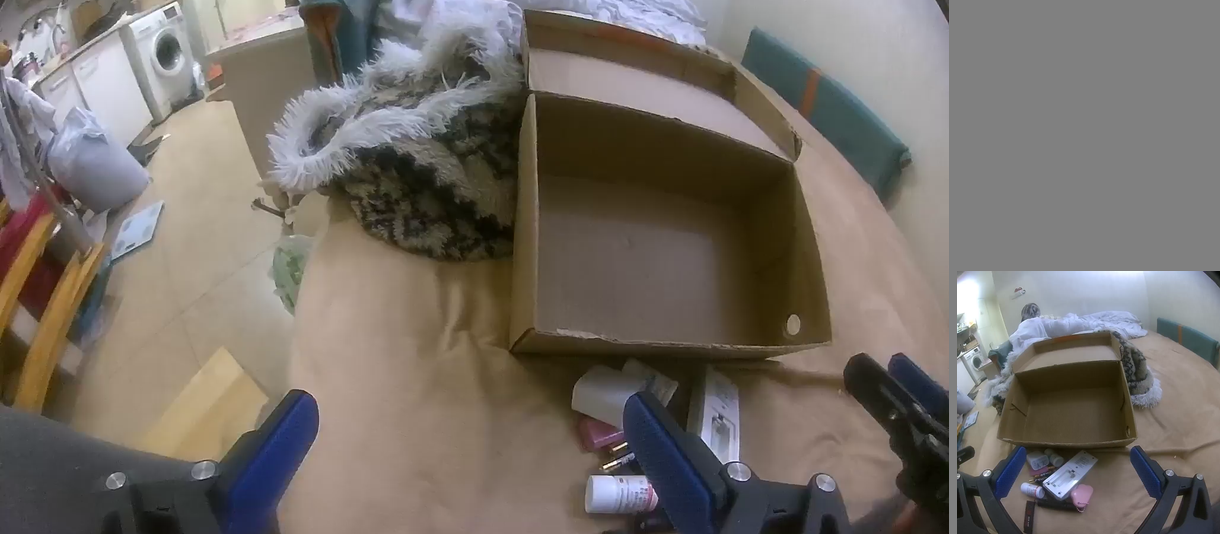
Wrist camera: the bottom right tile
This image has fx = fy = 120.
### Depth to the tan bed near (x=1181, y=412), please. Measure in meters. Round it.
Around 0.31 m.

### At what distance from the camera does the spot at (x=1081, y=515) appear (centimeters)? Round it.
Around 16 cm.

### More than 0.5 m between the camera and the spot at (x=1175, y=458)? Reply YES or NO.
NO.

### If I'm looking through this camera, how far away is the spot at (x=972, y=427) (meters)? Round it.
Around 0.98 m.

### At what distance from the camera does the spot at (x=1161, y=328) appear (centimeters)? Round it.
Around 112 cm.

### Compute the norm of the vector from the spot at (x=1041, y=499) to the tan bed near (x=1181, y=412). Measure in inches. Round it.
Around 17 in.

